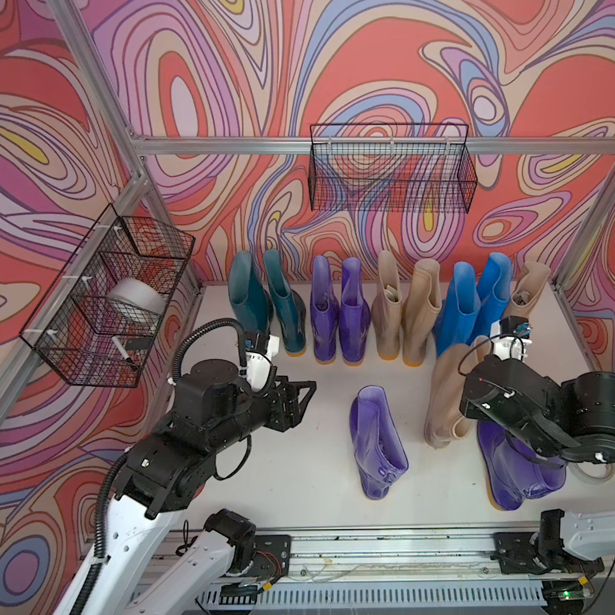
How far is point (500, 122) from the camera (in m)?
0.902
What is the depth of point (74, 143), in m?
0.746
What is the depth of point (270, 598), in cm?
71.0
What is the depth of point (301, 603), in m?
0.703
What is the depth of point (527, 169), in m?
0.990
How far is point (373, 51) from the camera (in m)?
0.791
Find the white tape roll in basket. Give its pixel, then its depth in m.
(134, 292), 0.749 m
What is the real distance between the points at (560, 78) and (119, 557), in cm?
109.3
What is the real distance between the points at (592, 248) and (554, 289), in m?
0.178
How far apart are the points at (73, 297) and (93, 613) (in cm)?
50.9
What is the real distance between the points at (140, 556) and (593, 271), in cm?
120.8
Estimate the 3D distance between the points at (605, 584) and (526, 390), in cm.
59.9
